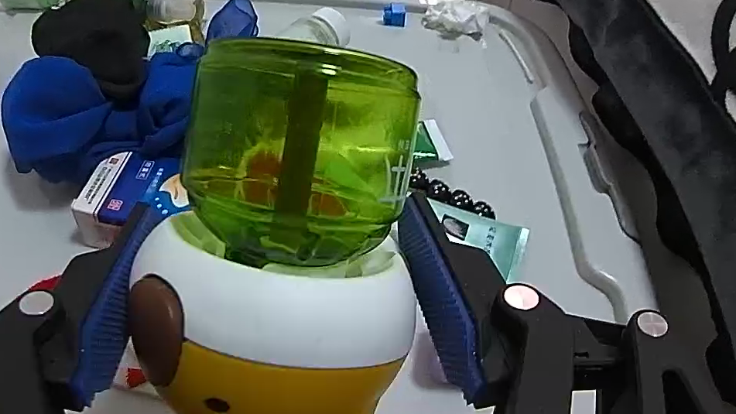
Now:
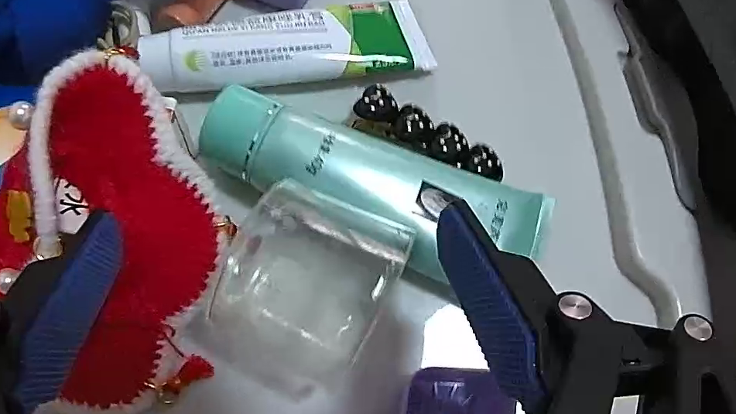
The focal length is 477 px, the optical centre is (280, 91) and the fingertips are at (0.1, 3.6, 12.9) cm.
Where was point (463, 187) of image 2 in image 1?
[469, 219]
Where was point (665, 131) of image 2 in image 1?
[612, 190]
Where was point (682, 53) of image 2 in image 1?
[637, 143]
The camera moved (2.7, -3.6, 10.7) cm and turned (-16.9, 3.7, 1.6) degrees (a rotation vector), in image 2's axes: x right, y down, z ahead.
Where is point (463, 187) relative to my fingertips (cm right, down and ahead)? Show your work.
In image 1: (469, 219)
Lens distortion: significant, but it mostly cancels in the depth
Corrected for the turn = (469, 219) rotated by (16.9, -3.7, -1.6) degrees = (430, 70)
Parallax in y = 70 − 187 = -117 px
Pixels from centre = 70 − 91 = -21 px
Depth = (focal length × move down − pixels from centre × move ahead) / parallax = (477 × (-3.6) − (-21) × 10.7) / (-117) = (-1717.2 − (-224.7)) / (-117) = -1492.5 / (-117) = 12.8 cm
Right of the camera ≈ 5.2 cm
Down from the camera ≈ 2.8 cm
From the fingertips = (right, down, depth) − fingertips = (5.2, 2.8, 12.8) − (0.1, 3.6, 12.9) = (5.1, -0.8, -0.1) cm
Would closing now pinch that exact spot? no
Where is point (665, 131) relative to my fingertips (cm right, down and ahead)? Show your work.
In image 1: (612, 190)
Lens distortion: too large to triangulate
Depth ≈ 15.7 cm
Right of the camera ≈ 16.8 cm
Down from the camera ≈ 1.7 cm
From the fingertips = (right, down, depth) − fingertips = (16.8, 1.7, 15.7) − (0.1, 3.6, 12.9) = (16.7, -1.9, 2.8) cm
Would closing now pinch that exact spot? no
